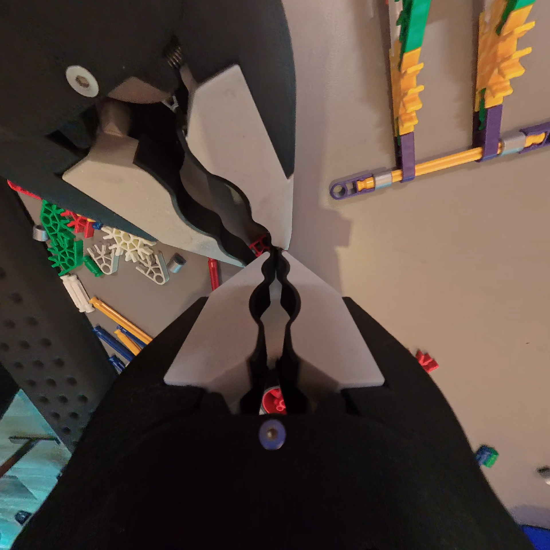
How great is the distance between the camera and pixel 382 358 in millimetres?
70

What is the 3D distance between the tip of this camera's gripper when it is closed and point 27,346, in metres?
0.23

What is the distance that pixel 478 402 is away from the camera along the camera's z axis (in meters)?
0.18

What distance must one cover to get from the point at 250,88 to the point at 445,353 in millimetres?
201

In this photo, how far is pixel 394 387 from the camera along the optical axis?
0.206 feet

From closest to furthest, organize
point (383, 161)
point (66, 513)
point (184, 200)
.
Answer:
point (66, 513) < point (184, 200) < point (383, 161)

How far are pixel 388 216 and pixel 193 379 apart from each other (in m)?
0.14

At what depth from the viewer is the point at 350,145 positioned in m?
0.13

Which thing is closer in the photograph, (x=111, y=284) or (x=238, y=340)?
(x=238, y=340)

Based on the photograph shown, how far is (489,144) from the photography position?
113 millimetres

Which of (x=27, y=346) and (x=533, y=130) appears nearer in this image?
(x=533, y=130)

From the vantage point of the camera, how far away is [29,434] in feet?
6.97

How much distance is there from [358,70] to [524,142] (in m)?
0.09

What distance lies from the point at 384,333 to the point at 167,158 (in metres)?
0.10

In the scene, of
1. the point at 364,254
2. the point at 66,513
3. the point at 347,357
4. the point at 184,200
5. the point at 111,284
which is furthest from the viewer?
the point at 111,284

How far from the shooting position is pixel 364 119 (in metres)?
0.12

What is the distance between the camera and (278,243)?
0.427ft

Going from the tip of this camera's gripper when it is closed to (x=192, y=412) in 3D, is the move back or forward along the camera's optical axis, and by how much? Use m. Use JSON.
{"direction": "back", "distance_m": 0.095}

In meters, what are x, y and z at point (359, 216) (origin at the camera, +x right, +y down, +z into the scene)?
(0.053, -0.036, 0.144)

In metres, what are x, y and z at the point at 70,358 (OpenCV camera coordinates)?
(-0.178, 0.073, 0.201)

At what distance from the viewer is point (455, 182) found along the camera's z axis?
0.13 meters

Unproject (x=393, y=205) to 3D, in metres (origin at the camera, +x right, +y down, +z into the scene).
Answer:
(0.071, -0.042, 0.139)

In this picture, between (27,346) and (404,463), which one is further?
(27,346)

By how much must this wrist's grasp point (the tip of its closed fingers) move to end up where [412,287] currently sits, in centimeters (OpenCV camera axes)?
(9.2, 2.3, 0.3)

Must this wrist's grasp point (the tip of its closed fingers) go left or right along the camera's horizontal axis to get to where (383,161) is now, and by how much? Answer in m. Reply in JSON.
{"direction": "right", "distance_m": 0.061}

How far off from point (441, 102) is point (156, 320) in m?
0.24

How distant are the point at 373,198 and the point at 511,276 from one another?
9.9cm
